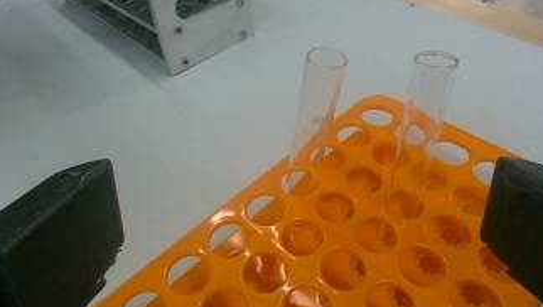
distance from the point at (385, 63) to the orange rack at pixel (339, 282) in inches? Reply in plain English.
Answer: In the real scene, the point at (385, 63) and the orange rack at pixel (339, 282) are separated by 9.6 inches, point to point.
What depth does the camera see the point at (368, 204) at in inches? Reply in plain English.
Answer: From the viewpoint of this photo, the point at (368, 204) is 6.6 inches away.
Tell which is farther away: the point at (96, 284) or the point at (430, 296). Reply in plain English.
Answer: Of the two, the point at (96, 284) and the point at (430, 296), the farther is the point at (430, 296).
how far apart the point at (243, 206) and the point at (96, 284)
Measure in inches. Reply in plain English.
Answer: The real-world distance between the point at (243, 206) and the point at (96, 284) is approximately 3.9 inches.
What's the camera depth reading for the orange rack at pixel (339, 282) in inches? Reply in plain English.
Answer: As far as I can tell, the orange rack at pixel (339, 282) is 5.7 inches from the camera.
